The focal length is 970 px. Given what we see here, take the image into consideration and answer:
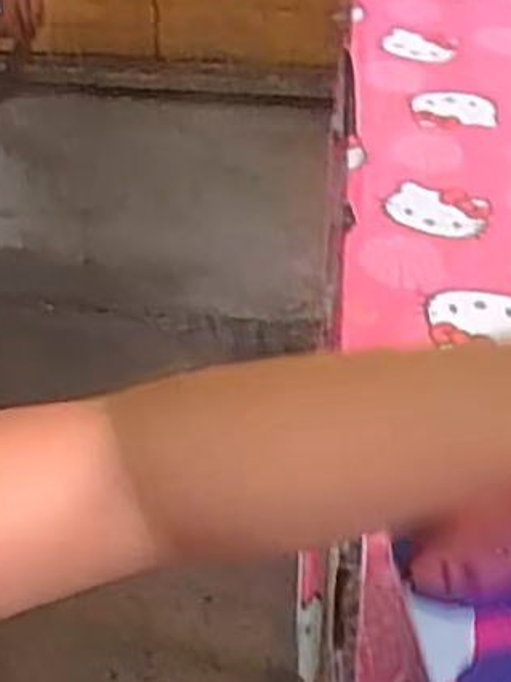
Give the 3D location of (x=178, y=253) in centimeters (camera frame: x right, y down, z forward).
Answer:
(-15.7, -17.4, 195.4)

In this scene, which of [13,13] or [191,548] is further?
[13,13]

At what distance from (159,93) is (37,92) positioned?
0.234 meters

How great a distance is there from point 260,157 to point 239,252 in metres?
0.234

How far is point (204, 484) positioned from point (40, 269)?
70.09 inches

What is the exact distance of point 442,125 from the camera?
36.54 inches

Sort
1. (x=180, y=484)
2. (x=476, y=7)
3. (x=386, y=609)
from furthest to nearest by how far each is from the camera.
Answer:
(x=476, y=7), (x=386, y=609), (x=180, y=484)

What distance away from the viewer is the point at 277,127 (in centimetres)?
167.2

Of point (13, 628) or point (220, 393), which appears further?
point (13, 628)

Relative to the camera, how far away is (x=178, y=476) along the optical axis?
1.105 ft

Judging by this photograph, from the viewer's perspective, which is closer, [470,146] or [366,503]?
[366,503]

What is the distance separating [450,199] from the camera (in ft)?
2.643

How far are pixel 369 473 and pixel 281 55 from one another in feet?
5.129

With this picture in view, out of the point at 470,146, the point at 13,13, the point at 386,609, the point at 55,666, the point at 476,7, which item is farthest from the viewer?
the point at 13,13

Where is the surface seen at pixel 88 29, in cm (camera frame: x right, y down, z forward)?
(-30.0, -55.6, 173.9)

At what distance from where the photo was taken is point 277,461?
0.332 meters

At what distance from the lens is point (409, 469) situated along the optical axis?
1.111 ft

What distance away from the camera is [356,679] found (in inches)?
17.97

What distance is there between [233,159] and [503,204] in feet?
3.402

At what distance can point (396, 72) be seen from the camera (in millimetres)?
994

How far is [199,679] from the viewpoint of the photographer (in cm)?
139.8

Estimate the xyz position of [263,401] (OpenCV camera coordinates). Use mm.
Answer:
(2, 21, 328)

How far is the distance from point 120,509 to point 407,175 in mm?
563
